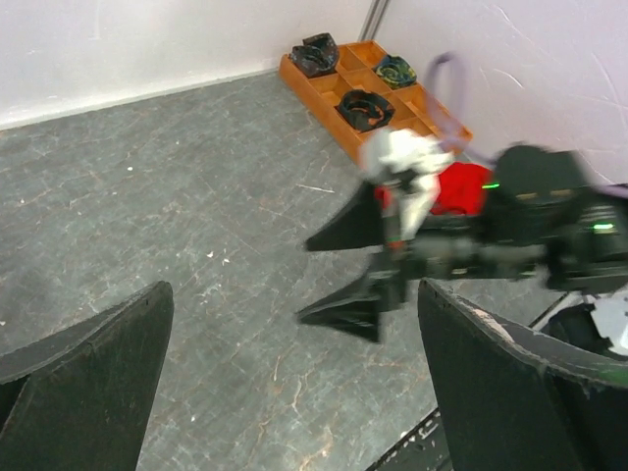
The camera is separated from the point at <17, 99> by 25.5 in.
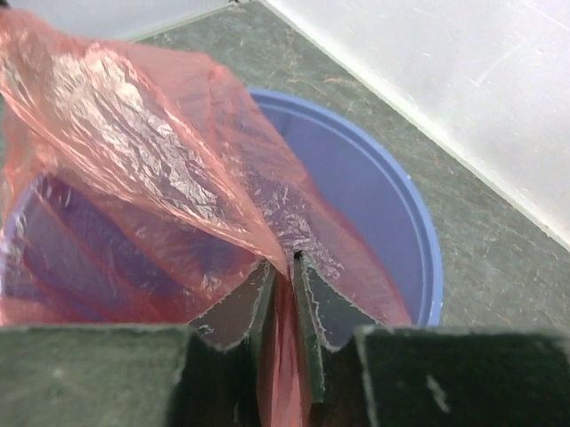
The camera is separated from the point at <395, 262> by 9.9 in.
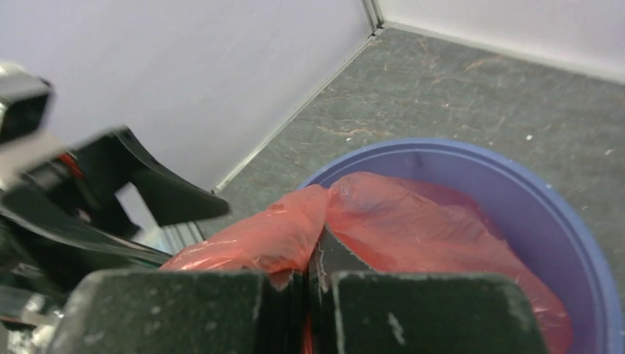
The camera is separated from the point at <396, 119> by 25.7 in.
